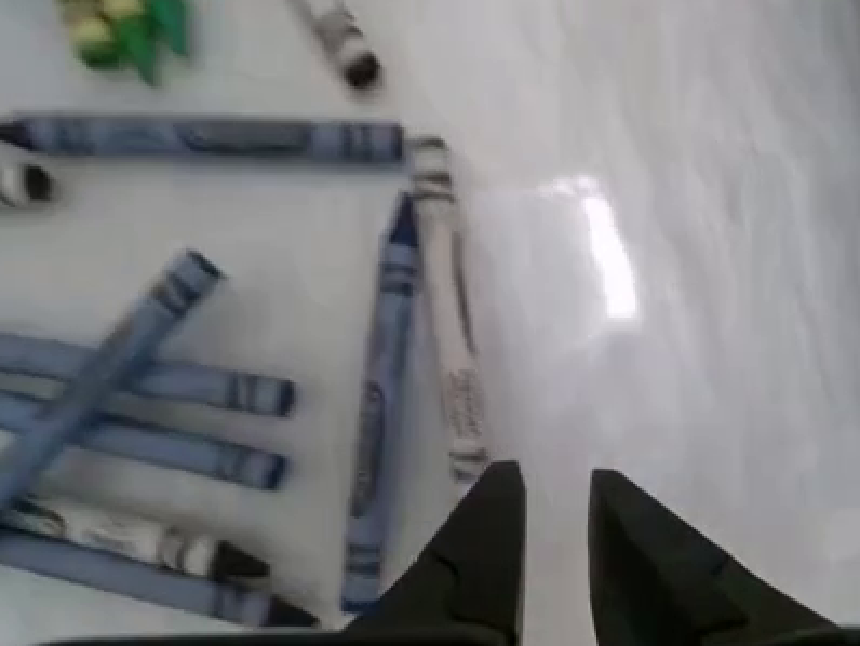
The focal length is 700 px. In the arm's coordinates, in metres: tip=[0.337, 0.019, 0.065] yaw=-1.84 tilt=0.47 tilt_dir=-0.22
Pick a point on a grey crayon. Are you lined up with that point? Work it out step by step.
Grey crayon: at (448, 333)
Spot straight below the gripper: (545, 487)
Offset right in the image ≈ -0.020 m
Offset up in the image ≈ 0.033 m
Image right, in the arm's axes = (cos(yaw), sin(yaw)) = (cos(-1.84), sin(-1.84)) = (-0.266, -0.964)
Image up, in the arm's axes = (-sin(yaw), cos(yaw)) = (0.964, -0.266)
Move = offset right * image right + offset up * image up = -0.020 * (-0.266, -0.964) + 0.033 * (0.964, -0.266) = (0.037, 0.011) m
New position = tip + move = (0.337, 0.019) + (0.037, 0.011) = (0.374, 0.030) m
Length of the move = sqrt(0.037^2 + 0.011^2) = 0.039 m
Lined up (within 0.02 m)? 0.039 >= 0.02, so no
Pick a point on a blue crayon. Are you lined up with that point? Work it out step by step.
Blue crayon: at (377, 400)
Spot straight below the gripper: (545, 487)
Offset right in the image ≈ -0.036 m
Offset up in the image ≈ 0.018 m
Image right, in the arm's axes = (cos(yaw), sin(yaw)) = (cos(-1.84), sin(-1.84)) = (-0.266, -0.964)
Image up, in the arm's axes = (-sin(yaw), cos(yaw)) = (0.964, -0.266)
Move = offset right * image right + offset up * image up = -0.036 * (-0.266, -0.964) + 0.018 * (0.964, -0.266) = (0.027, 0.030) m
New position = tip + move = (0.337, 0.019) + (0.027, 0.030) = (0.364, 0.049) m
Length of the move = sqrt(0.027^2 + 0.030^2) = 0.040 m
Lined up (within 0.02 m)? 0.040 >= 0.02, so no
